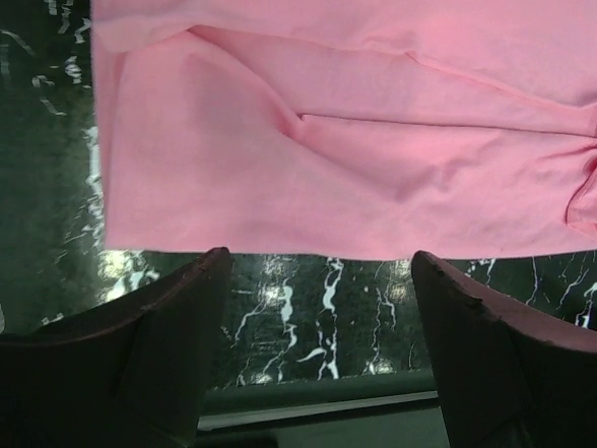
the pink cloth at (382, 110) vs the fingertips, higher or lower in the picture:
Higher
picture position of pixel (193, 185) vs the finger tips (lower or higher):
Higher
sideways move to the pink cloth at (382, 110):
Right by 1.6in
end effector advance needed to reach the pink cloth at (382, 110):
5.8in
